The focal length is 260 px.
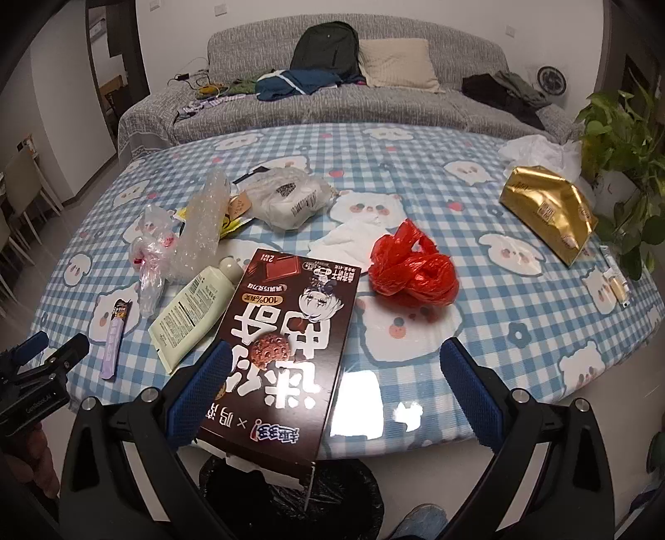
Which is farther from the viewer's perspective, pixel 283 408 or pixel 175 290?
pixel 175 290

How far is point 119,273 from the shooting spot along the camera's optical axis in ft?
0.845

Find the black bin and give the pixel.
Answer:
[291, 499]

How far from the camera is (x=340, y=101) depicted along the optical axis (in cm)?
83.2

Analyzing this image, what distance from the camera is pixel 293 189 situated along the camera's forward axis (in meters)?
0.288

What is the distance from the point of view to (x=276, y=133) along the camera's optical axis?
497 millimetres

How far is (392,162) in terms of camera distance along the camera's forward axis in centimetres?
40.2

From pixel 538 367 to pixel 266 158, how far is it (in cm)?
49.9

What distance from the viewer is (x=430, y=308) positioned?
230 mm

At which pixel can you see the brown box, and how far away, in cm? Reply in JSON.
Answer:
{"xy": [283, 349], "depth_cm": 16.0}

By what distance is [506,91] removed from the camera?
3.209 feet

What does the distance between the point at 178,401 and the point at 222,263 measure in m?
0.177

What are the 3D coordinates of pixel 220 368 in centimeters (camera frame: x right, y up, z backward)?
(-5.1, -4.2, -9.6)

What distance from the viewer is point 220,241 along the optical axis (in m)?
0.288

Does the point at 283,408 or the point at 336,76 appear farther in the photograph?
the point at 336,76

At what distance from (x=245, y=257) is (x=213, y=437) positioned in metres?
0.192

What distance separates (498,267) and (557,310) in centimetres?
9.7

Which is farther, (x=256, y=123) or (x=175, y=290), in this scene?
(x=256, y=123)

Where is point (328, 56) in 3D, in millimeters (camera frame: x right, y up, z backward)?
(-53, 1136, -1006)
